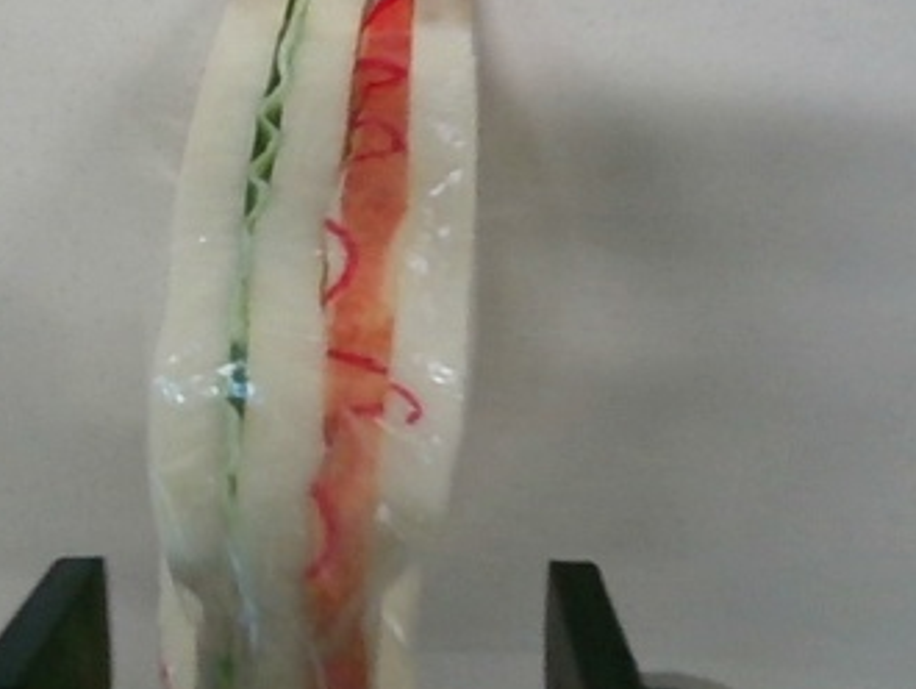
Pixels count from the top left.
Prompt: Estimate the gripper-frame move that brings the fingertips to the sandwich. (in cm) Tell me briefly.
Response: 0.1cm to the left, 3.4cm up and 1.1cm back, gripper frame.

